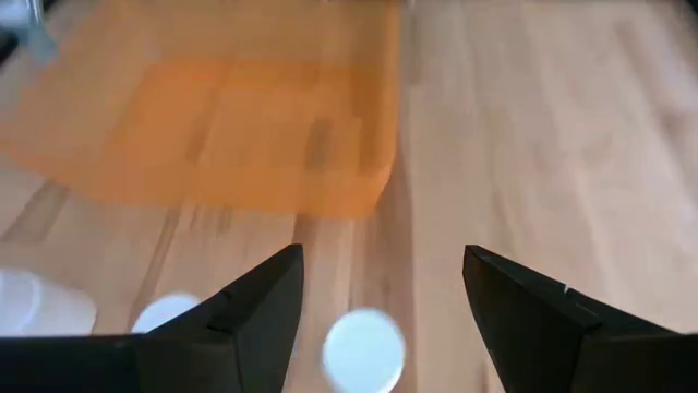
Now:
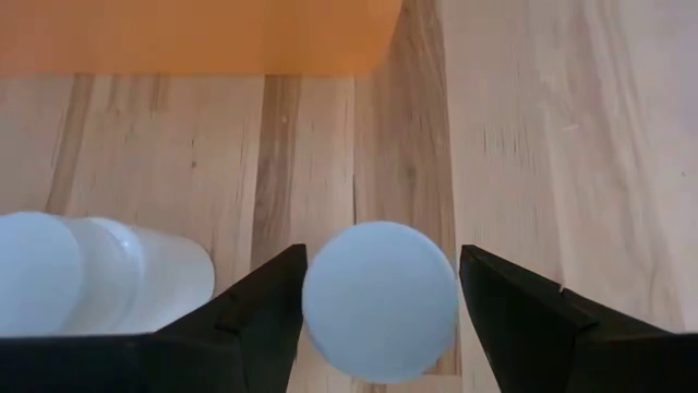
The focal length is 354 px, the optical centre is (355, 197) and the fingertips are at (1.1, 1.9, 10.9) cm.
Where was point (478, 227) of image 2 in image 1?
[431, 328]
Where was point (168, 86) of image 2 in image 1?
[231, 216]
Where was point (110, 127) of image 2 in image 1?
[189, 243]
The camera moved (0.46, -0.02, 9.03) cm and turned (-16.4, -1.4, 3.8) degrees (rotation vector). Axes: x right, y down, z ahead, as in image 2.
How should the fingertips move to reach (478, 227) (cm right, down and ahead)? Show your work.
Same point in image 1: (431, 328)
Lens distortion: small
Without the rotation = (431, 328) rotated by (16.4, 1.4, -3.8) degrees = (440, 216)
Shift in x = 440 - 478 = -38 px
Pixels from centre = 440 - 355 = 85 px
Depth = (focal length * move right - pixels from centre * move ahead) / shift = (354 * 0.46 - 85 * 9.03) / (-38) = (162.84 - 767.55) / (-38) = -604.71 / (-38) = 15.9 cm
Right of the camera = (x - centre x) * depth / focal length = (478 - 355) * 15.9 / 354 = 5.5 cm
Down from the camera = (y - centre y) * depth / focal length = (227 - 197) * 15.9 / 354 = 1.3 cm
Offset = (right, down, depth) - fingertips = (5.5, 1.3, 15.9) - (1.1, 1.9, 10.9) = (4.4, -0.6, 5.0) cm
Is that point where the fingertips would close? no
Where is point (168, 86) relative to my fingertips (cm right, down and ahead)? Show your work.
Same point in image 1: (231, 216)
Lens distortion: small
Without the rotation = (231, 216) rotated by (16.4, 1.4, -3.8) degrees = (236, 122)
Shift in x = 236 - 168 = 68 px
Pixels from centre = 236 - 355 = -119 px
Depth = (focal length * move right - pixels from centre * move ahead) / shift = (354 * 0.46 - (-119) * 9.03) / 68 = (162.84 - (-1074.57)) / 68 = 1237.41 / 68 = 18.2 cm
Right of the camera = (x - centre x) * depth / focal length = (168 - 355) * 18.2 / 354 = -9.6 cm
Down from the camera = (y - centre y) * depth / focal length = (86 - 197) * 18.2 / 354 = -5.7 cm
Offset = (right, down, depth) - fingertips = (-9.6, -5.7, 18.2) - (1.1, 1.9, 10.9) = (-10.7, -7.6, 7.3) cm
Is that point where the fingertips would close? no
